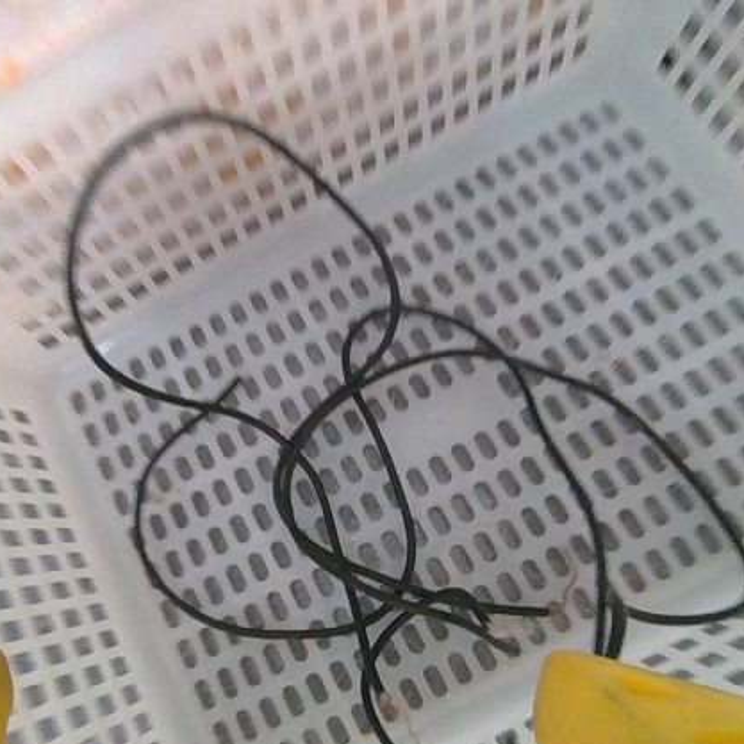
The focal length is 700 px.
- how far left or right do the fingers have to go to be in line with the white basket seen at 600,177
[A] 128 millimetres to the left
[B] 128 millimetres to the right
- [B]
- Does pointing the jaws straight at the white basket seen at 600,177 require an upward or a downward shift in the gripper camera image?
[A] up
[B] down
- [A]
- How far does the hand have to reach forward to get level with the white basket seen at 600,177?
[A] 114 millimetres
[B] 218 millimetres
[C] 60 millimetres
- [B]
